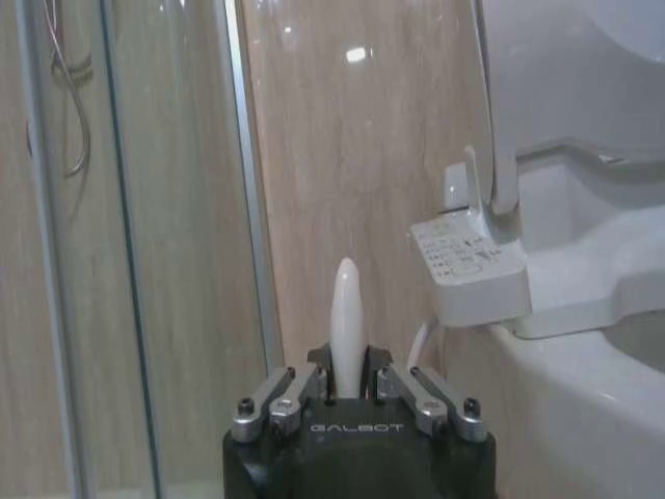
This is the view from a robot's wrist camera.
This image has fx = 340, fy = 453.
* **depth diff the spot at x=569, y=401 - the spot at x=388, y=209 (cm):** -41.8
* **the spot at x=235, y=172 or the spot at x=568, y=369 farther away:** spot at x=235, y=172
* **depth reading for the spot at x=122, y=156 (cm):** 38.6
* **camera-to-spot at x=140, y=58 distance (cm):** 77.3
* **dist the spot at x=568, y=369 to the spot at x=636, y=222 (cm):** 18.0
